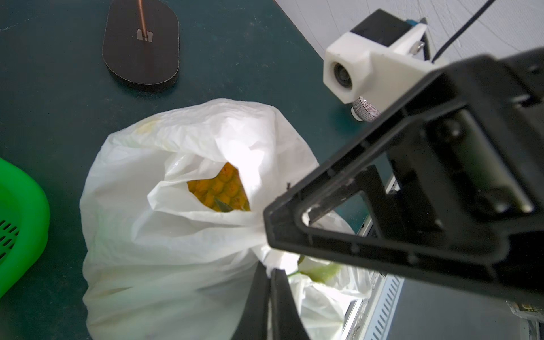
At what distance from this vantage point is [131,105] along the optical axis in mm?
325

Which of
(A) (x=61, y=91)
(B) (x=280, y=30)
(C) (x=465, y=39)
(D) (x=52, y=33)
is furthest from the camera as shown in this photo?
(B) (x=280, y=30)

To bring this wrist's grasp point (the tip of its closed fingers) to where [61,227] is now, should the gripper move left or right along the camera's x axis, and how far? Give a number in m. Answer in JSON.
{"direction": "left", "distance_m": 0.261}

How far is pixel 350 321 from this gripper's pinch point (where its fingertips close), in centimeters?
35.2

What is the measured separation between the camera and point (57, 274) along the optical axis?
0.737 feet

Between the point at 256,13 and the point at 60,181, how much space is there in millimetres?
576

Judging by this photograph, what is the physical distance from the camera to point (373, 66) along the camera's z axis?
0.11 meters

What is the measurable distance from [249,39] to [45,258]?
53.7 centimetres

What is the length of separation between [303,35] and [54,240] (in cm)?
75.7

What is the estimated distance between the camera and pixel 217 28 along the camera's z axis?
46.9 cm

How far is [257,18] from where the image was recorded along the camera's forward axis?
1.791 feet

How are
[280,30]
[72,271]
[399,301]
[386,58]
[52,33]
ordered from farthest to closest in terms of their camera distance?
1. [280,30]
2. [399,301]
3. [52,33]
4. [72,271]
5. [386,58]

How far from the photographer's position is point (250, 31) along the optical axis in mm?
514

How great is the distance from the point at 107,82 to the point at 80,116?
0.232 feet

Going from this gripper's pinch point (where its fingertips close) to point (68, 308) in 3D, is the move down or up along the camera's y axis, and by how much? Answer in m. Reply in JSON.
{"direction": "down", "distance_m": 0.105}

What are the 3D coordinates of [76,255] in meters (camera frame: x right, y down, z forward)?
(-0.238, 0.107, 0.236)

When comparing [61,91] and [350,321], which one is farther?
[350,321]

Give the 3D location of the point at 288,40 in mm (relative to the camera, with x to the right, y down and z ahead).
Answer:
(57, -341, 563)

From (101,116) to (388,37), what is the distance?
1.263 feet

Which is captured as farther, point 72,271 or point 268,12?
point 268,12

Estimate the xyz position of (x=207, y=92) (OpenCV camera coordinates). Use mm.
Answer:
(-126, -137, 392)

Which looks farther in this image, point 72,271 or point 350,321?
point 350,321

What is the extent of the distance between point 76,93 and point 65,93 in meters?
0.01

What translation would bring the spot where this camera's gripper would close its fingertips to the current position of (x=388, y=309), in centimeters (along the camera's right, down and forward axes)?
(23.5, 21.7, 27.8)

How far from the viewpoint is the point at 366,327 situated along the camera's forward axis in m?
0.34

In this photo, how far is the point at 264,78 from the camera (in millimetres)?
472

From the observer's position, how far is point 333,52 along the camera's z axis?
119 mm
